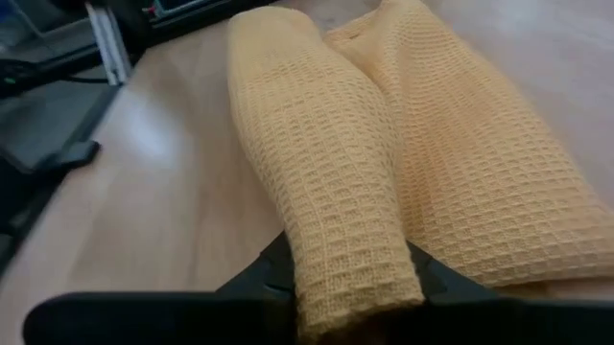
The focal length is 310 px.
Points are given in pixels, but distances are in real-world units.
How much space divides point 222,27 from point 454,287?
1.333 feet

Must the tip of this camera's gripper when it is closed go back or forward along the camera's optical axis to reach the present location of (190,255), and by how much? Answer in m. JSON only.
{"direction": "forward", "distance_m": 0.023}

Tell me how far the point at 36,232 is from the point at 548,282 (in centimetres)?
24.0

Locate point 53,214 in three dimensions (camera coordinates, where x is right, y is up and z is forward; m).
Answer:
(-0.151, -0.024, 0.183)

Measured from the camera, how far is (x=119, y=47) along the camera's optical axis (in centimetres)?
35.4

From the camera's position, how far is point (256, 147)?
10.9cm

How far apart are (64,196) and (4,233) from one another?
0.037 m

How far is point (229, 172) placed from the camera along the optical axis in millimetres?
165

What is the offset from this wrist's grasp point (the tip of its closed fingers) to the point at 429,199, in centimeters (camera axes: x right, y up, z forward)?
(3.3, 0.9, 0.2)

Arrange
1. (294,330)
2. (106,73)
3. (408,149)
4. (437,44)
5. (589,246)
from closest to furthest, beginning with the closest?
(294,330), (589,246), (408,149), (437,44), (106,73)

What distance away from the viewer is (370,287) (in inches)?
2.55

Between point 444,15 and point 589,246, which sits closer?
point 589,246

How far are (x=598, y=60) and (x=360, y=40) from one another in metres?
0.130

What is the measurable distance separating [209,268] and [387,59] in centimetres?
13.9

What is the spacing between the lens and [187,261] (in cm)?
13.0

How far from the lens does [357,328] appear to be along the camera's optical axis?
0.219 feet

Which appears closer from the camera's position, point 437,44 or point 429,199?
point 429,199

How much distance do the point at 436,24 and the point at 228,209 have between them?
0.525ft

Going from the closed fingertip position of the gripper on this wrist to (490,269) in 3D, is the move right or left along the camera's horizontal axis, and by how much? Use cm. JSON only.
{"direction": "right", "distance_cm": 4.3}

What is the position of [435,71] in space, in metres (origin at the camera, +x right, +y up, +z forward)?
(0.067, 0.054, 0.162)

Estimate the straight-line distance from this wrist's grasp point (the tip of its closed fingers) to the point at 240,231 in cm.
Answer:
4.7

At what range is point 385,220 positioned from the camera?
0.077 m

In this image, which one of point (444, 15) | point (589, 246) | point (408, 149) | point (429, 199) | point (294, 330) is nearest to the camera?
point (294, 330)

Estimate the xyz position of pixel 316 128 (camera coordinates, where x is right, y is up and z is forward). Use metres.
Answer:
(0.003, 0.015, 0.102)

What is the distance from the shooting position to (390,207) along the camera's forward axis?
0.083 m

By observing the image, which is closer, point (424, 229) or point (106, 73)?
point (424, 229)

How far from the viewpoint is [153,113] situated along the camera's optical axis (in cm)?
24.8
